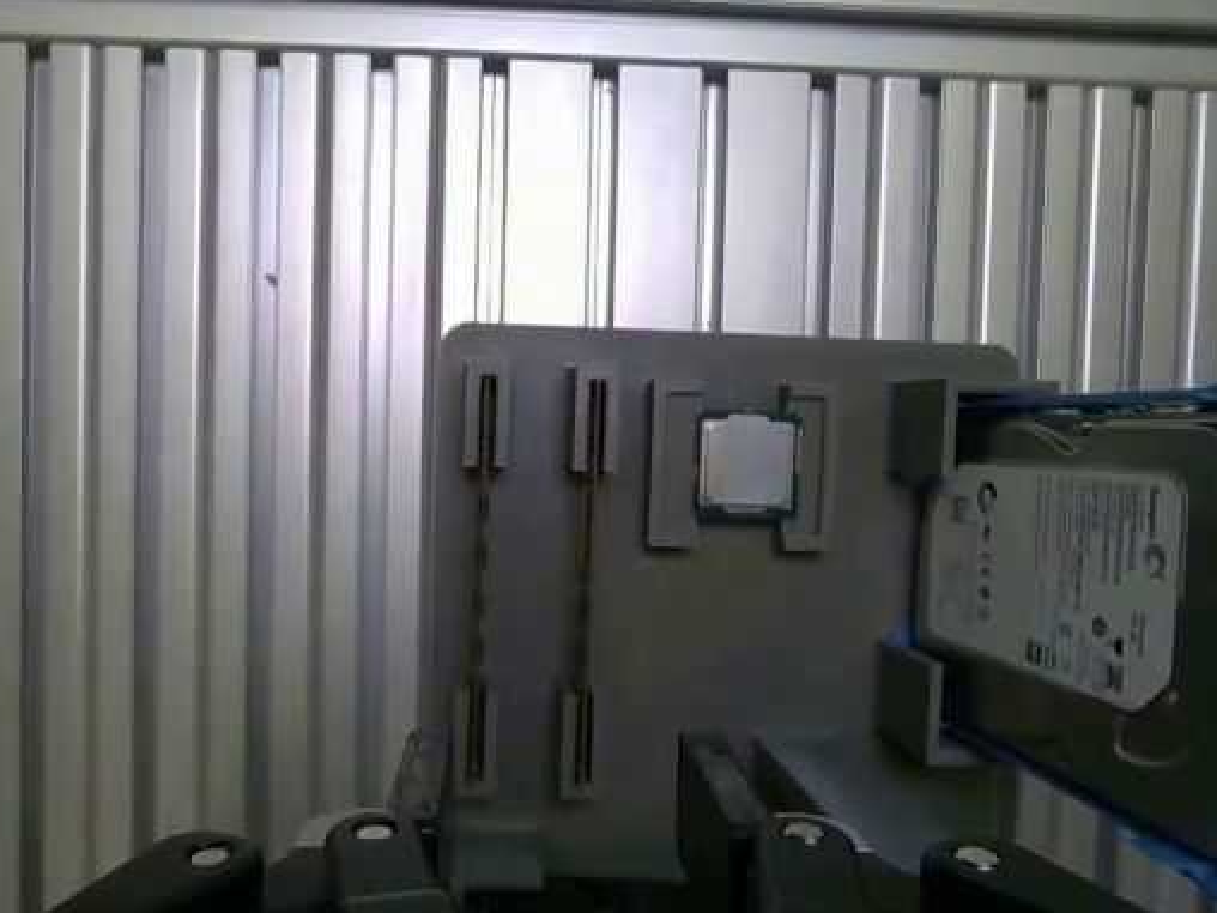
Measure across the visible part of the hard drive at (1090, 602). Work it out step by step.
Physical span ≈ 9.8 cm
Endpoints: (1090, 415), (1090, 791)
Span in the image = 791 - 415 = 376 px
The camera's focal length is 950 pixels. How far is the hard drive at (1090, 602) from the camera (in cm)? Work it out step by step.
Distance from the camera = focal length × physical span / span in the image = 950 × 9.8 / 376 = 24.8 cm
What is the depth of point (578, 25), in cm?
33.3
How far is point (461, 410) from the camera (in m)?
0.327
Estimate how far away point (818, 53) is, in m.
0.336
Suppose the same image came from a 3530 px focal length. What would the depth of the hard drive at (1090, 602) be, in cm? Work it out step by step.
Distance from the camera = focal length × physical span / span in the image = 3530 × 9.8 / 376 = 92.0 cm
